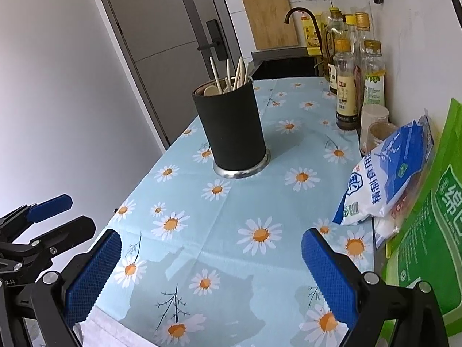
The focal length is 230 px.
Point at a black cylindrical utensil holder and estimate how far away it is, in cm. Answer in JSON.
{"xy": [233, 126], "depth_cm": 36.6}
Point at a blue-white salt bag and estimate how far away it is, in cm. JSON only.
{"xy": [388, 176], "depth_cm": 21.8}
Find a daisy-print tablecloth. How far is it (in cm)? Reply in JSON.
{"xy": [249, 205], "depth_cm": 35.9}
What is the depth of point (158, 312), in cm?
25.0
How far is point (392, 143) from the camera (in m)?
0.219
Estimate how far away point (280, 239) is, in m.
0.291
